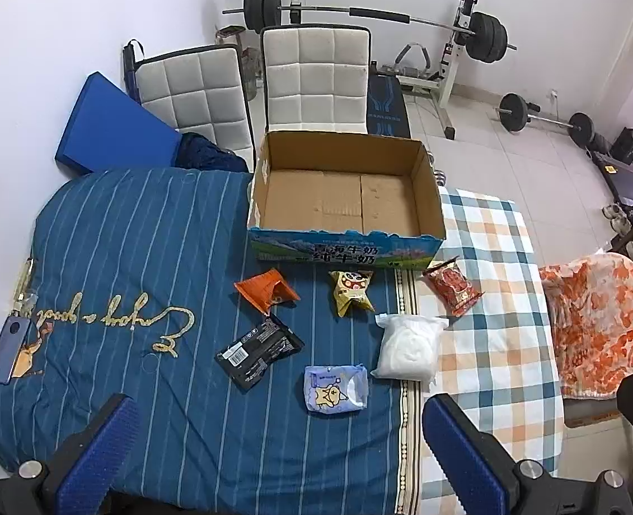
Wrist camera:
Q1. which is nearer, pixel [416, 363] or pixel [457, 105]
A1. Pixel [416, 363] is nearer.

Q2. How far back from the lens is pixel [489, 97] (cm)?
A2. About 225 centimeters.

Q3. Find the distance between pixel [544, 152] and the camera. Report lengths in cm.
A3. Pixel [544, 152] sits about 206 centimeters away.

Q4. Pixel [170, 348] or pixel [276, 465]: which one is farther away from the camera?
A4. Pixel [170, 348], by depth.

